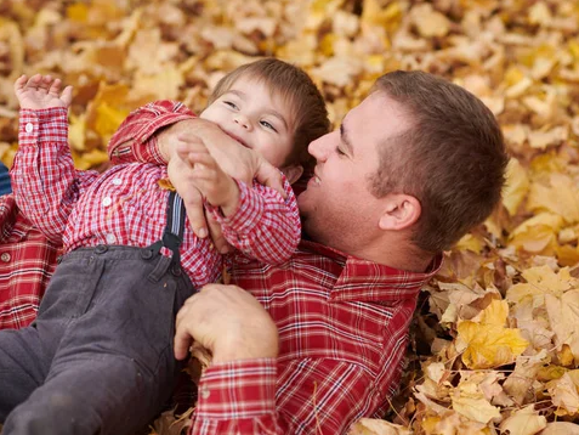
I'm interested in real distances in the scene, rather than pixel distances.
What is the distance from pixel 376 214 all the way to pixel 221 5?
2993 mm

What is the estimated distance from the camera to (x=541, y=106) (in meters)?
4.04

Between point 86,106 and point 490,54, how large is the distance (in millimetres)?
2302

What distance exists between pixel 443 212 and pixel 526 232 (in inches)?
38.3

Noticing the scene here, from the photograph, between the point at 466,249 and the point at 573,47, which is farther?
the point at 573,47

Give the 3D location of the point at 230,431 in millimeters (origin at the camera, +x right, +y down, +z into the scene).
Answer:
(-135, 487, 1793)

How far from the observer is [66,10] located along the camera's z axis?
4.75 meters

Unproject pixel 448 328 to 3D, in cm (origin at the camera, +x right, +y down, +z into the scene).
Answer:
(50, 35, 250)

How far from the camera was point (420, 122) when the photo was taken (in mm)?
2274

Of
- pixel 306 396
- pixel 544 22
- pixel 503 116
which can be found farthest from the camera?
pixel 544 22

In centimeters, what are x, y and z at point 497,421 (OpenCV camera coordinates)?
(55, 54, 211)

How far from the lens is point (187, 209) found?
2056mm

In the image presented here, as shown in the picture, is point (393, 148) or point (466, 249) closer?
point (393, 148)

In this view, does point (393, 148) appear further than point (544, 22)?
No

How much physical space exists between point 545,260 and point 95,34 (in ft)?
9.60

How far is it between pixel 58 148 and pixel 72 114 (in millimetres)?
1548

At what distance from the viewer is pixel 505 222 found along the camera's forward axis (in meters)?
3.32

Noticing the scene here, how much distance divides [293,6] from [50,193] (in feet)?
9.59

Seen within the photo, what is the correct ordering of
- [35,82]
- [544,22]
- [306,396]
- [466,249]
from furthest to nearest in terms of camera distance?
[544,22] → [466,249] → [35,82] → [306,396]

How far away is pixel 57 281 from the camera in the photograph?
209 centimetres

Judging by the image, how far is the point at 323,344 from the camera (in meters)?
2.14

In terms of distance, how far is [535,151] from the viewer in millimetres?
3675

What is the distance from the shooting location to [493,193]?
2.40 meters
